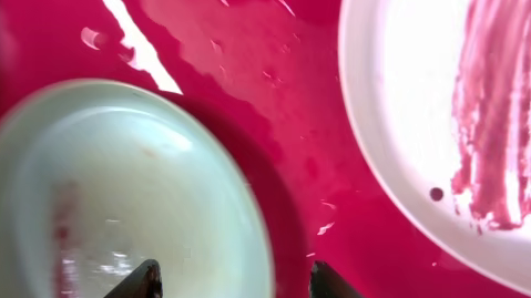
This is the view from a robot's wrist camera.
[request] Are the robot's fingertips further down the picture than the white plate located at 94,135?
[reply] Yes
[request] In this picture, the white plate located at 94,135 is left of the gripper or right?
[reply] Left
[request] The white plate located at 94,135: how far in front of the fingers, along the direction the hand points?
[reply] 11.3 cm
